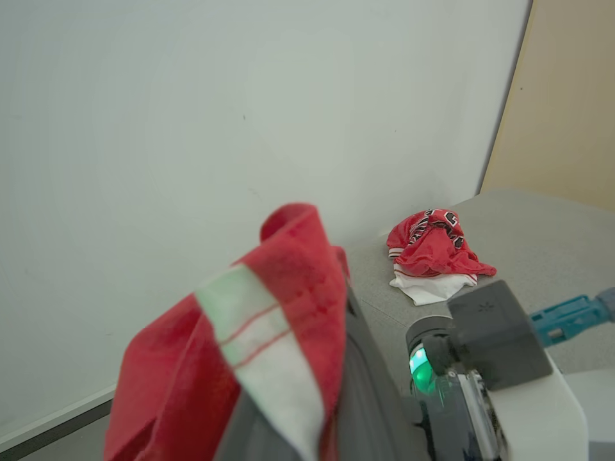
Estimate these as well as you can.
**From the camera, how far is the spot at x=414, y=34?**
0.929 metres

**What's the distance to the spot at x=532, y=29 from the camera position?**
1.212 metres

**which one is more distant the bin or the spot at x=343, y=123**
Bin not visible

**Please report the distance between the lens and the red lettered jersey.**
0.525 metres

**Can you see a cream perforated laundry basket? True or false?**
False

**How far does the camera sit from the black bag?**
Not in frame

